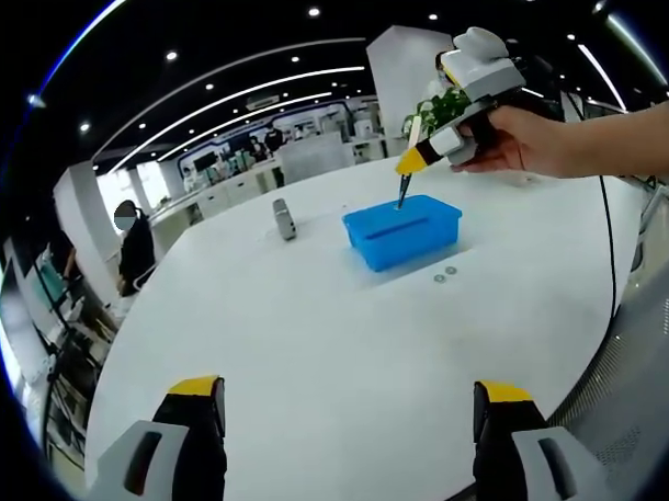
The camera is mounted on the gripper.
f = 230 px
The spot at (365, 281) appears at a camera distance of 0.319 meters.
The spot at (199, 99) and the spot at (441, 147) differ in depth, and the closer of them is the spot at (441, 147).
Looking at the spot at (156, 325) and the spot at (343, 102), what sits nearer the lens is the spot at (156, 325).
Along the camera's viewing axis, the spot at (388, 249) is 0.311 meters out.
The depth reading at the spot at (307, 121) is 4.696 meters.
